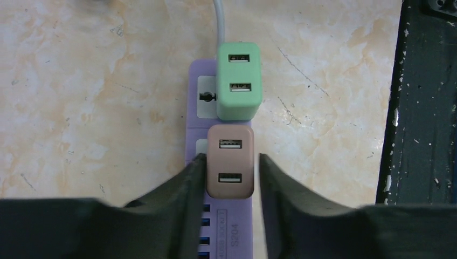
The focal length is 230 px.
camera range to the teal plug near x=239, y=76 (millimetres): 133
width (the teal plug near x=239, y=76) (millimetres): 26
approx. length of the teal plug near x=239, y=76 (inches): 1.8
